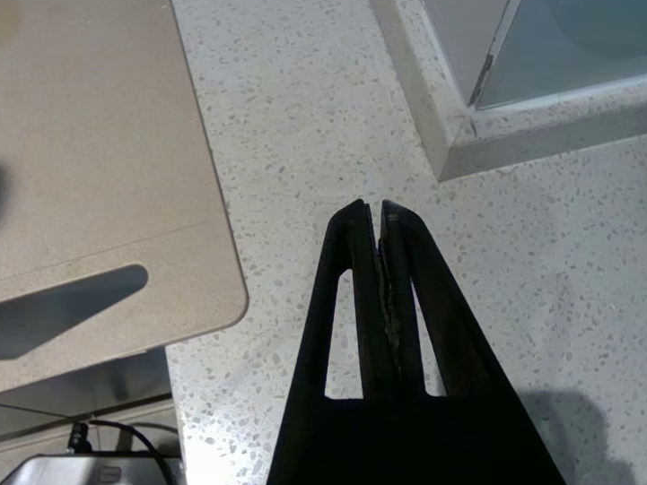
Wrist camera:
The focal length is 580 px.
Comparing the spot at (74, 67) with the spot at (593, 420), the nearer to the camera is the spot at (593, 420).
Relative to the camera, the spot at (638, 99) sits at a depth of 309 mm.
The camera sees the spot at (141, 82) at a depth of 364 mm.
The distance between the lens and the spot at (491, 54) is 265 mm.
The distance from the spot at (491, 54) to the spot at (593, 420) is 190 mm.
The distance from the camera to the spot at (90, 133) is 353 mm.
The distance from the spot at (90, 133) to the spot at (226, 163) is 88 mm.
